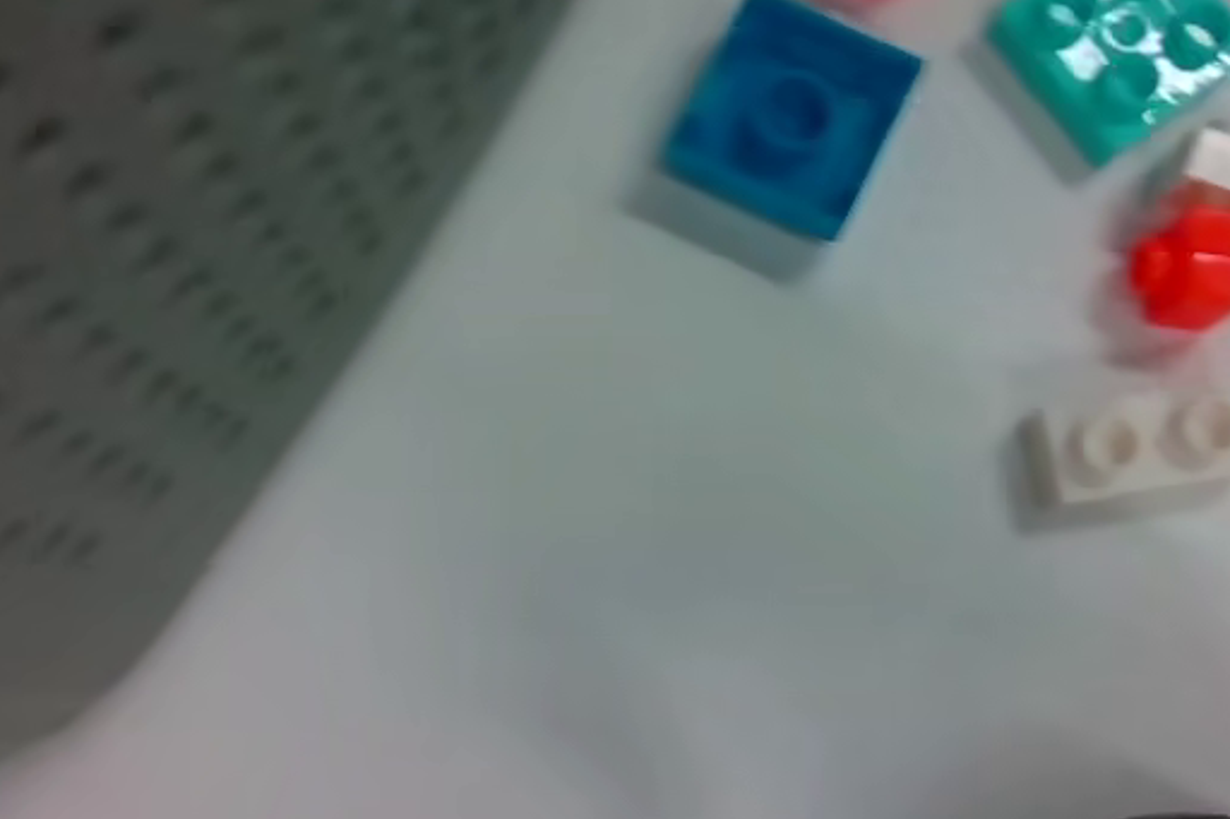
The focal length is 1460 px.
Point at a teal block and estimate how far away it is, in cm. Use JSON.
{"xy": [1123, 37], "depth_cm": 24.2}
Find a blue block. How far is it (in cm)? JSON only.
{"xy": [798, 97], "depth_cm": 24.0}
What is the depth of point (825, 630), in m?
0.23
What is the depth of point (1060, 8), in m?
0.24
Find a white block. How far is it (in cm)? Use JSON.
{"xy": [1144, 443], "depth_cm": 22.7}
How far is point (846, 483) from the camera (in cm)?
23.4
